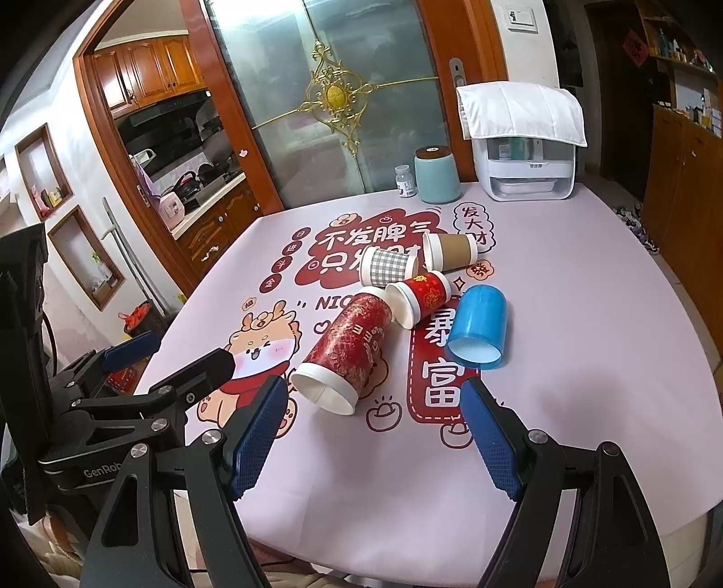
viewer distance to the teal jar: 603 mm.
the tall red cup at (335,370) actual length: 183 mm.
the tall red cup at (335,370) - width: 74 mm.
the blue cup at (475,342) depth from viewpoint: 326 mm.
